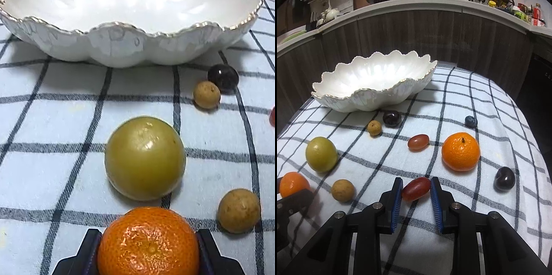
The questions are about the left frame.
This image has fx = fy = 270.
<question>Before I pick it up, is the round yellow-green fruit at (x=146, y=158) wider than 3 cm? Reply YES or NO.</question>
<answer>YES.</answer>
<question>Please tell me the depth of the dimpled orange mandarin at (x=149, y=257) as seen from the camera.</question>
<answer>9.2 cm.</answer>
<question>Tell me the distance from the viewpoint to the round yellow-green fruit at (x=146, y=158).</question>
<answer>13.7 cm.</answer>
